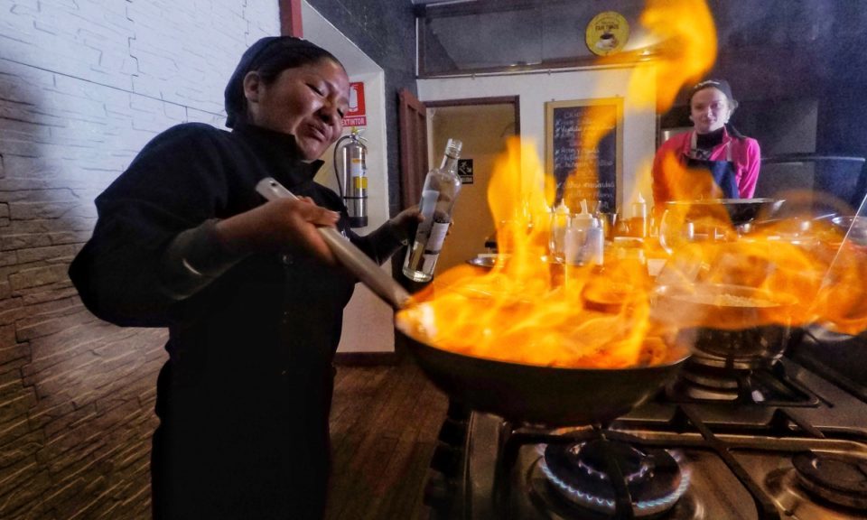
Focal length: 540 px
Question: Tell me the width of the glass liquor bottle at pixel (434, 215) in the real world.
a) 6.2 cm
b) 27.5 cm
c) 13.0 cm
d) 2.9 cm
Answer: a) 6.2 cm

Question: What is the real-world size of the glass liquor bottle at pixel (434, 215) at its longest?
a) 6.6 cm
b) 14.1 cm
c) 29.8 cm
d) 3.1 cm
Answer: c) 29.8 cm

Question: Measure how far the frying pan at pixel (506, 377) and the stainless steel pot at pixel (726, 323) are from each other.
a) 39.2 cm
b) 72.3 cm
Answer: a) 39.2 cm

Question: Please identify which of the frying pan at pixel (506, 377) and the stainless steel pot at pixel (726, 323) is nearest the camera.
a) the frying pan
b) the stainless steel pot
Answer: a) the frying pan

